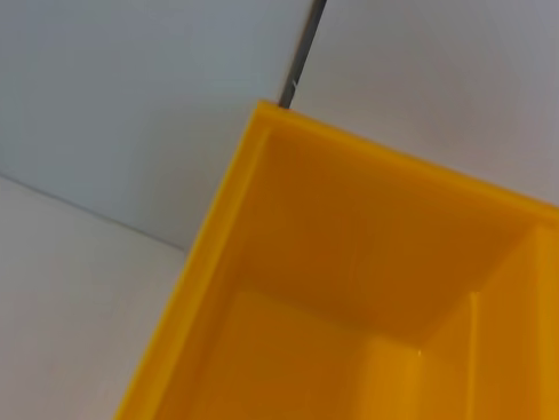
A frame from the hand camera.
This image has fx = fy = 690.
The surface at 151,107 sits 31.8 cm from the camera.
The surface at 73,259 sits 36.3 cm from the camera.
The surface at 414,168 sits 28.6 cm from the camera.
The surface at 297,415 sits 33.6 cm from the camera.
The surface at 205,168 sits 33.7 cm from the camera.
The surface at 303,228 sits 32.8 cm from the camera.
